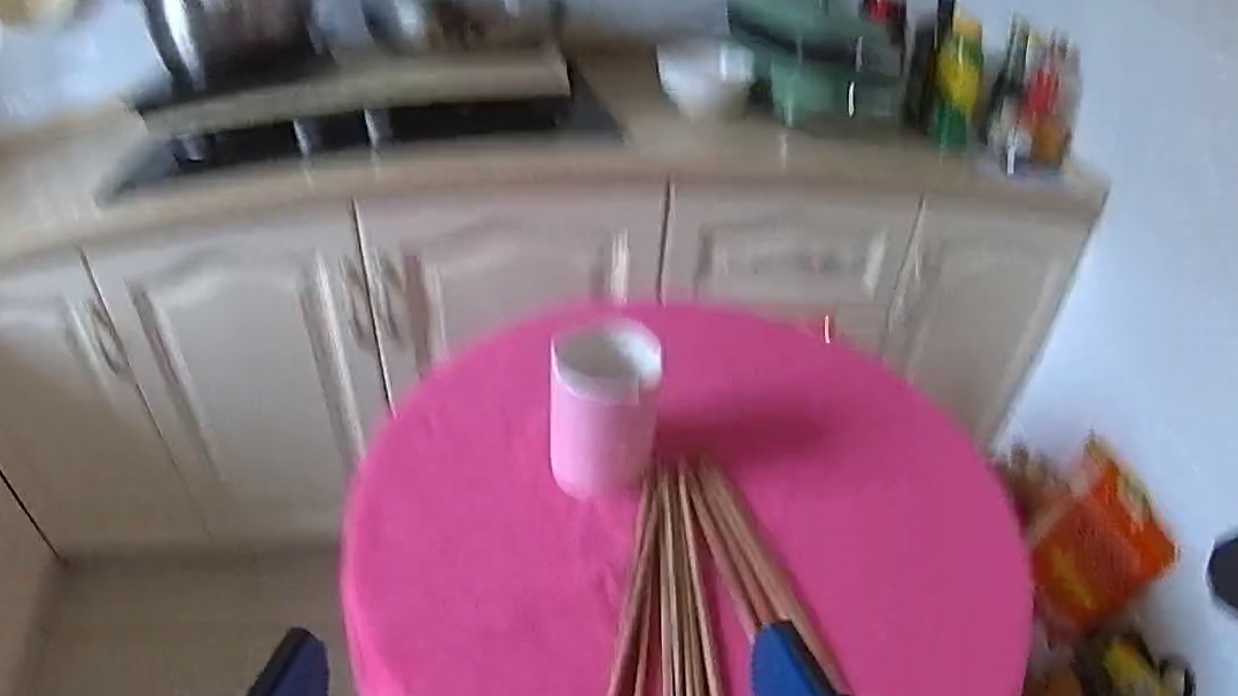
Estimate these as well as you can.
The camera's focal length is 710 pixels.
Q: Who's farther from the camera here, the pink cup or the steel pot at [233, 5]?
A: The steel pot
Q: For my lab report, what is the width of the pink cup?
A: 72 mm
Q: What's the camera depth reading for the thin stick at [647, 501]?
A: 531 mm
